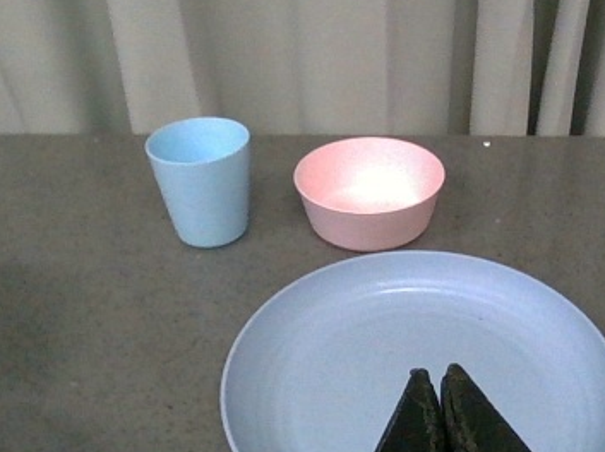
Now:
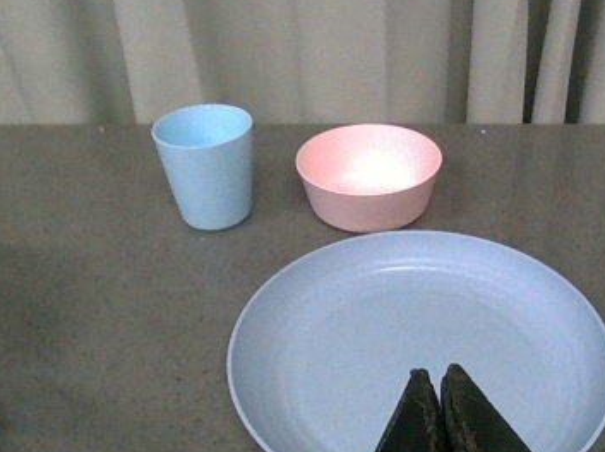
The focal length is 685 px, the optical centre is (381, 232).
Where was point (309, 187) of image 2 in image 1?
[307, 203]
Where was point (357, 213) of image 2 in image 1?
[357, 230]
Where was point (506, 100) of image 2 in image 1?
[510, 111]
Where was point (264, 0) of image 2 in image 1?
[263, 9]
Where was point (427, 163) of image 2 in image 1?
[429, 179]
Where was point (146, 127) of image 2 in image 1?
[141, 139]
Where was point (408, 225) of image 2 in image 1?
[409, 243]
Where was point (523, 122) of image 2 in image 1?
[527, 134]
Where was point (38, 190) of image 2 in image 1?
[30, 203]
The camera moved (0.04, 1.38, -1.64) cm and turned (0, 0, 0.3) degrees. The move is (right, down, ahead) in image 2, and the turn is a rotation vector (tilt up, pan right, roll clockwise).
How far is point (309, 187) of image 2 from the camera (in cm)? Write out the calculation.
In image 1: (307, 203)
Lens distortion: small
Corrected for the turn = (307, 203) rotated by (0, 0, -0.3) degrees = (307, 203)
Parallax in y = 203 - 187 = 16 px
Pixels from centre = 203 - 232 = -29 px
Depth = (focal length × move down - pixels from centre × move ahead) / parallax = (685 × 1.38 - (-29) × (-1.64)) / 16 = (945.3 - 47.56) / 16 = 897.74 / 16 = 56.1 cm
